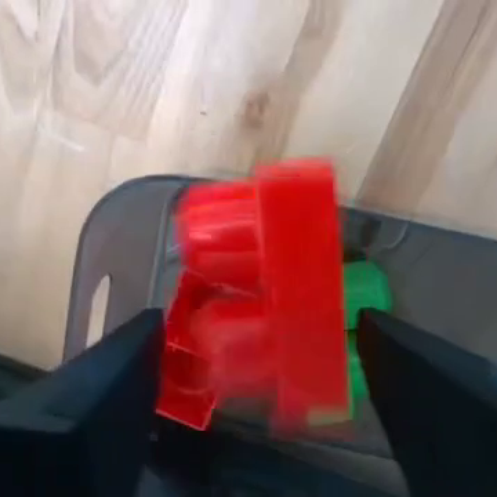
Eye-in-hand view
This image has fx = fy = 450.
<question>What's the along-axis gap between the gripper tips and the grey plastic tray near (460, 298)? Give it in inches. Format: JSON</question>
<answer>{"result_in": 3.4}</answer>
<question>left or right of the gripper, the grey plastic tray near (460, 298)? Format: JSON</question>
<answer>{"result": "right"}</answer>
